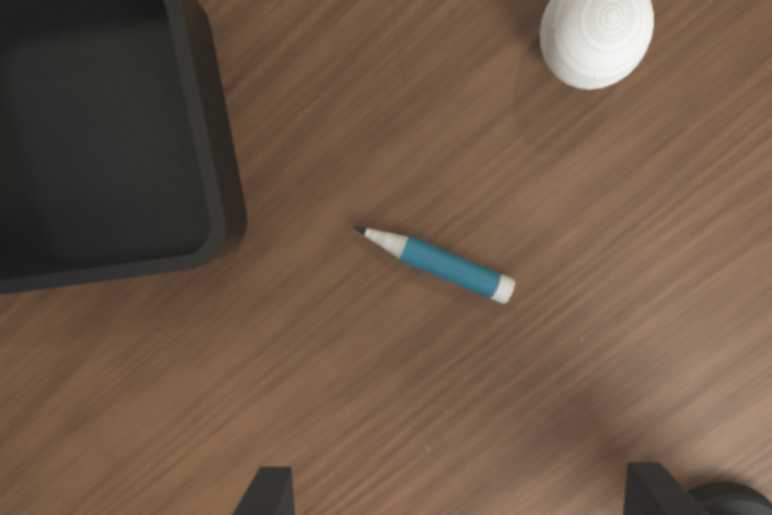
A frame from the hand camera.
To be in line with the surface at x=639, y=396, the fingertips should slide 5.6 inches to the right.
Relative to my fingers, the tray @ x=88, y=142 is on my left.
Before approaching the ball @ x=595, y=39, the arm must first move 3.2 inches to the right and 4.8 inches up.
For alignment with the surface at x=472, y=203, the direction of travel is right.
The approach-axis offset between the TCP and the ball @ x=595, y=39 is 8.7 inches.
The straight-line distance between the gripper tips and the marker @ x=443, y=265 is 10.0 inches.
